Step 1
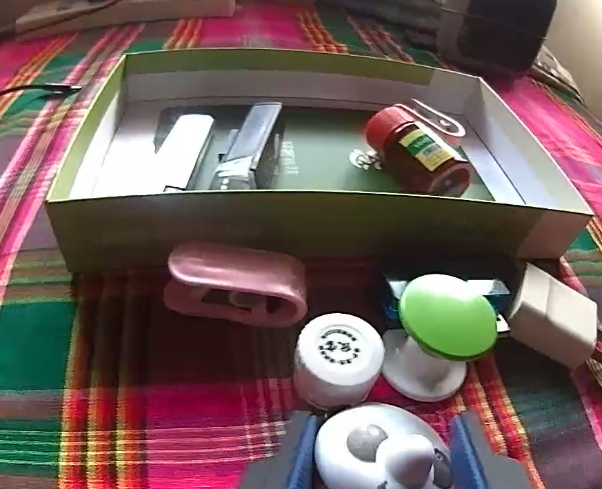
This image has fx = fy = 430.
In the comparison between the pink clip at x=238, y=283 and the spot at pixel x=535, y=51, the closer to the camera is the pink clip at x=238, y=283.
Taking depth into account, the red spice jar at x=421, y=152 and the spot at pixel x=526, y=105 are 261 mm apart.
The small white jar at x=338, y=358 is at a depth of 122 mm.
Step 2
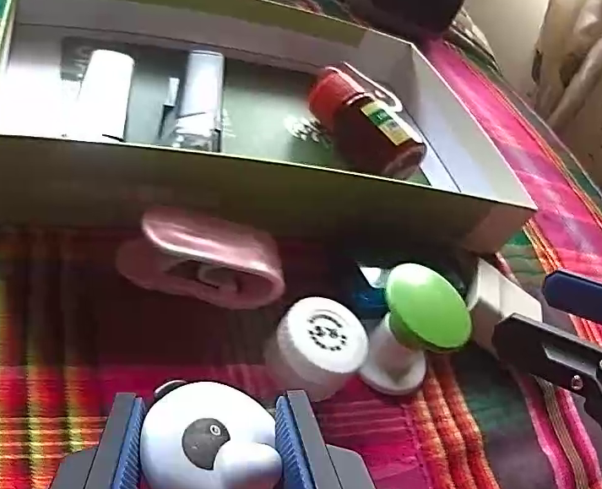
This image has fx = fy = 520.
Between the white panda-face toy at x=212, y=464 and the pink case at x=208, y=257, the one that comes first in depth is the white panda-face toy.
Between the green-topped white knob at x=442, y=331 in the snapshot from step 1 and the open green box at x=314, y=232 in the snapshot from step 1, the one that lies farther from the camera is the open green box.
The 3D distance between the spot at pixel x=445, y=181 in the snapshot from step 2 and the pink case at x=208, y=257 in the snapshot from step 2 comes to 184 mm.
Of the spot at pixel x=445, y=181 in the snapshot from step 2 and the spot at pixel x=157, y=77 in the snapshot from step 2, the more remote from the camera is the spot at pixel x=445, y=181 in the snapshot from step 2.
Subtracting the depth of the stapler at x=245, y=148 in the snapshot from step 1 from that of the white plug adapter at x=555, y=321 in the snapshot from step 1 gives -32 mm.
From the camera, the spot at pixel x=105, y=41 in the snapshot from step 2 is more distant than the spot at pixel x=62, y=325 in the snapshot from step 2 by 105 mm.
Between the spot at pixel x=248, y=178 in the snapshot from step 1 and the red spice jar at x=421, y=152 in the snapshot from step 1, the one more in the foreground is the spot at pixel x=248, y=178 in the snapshot from step 1.
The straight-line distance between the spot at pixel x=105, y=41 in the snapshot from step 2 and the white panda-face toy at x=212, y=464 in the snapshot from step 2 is 219 mm.
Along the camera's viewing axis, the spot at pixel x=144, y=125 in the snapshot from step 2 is 204 mm out.
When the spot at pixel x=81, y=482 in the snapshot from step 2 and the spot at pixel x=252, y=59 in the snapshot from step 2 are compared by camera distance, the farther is the spot at pixel x=252, y=59 in the snapshot from step 2.
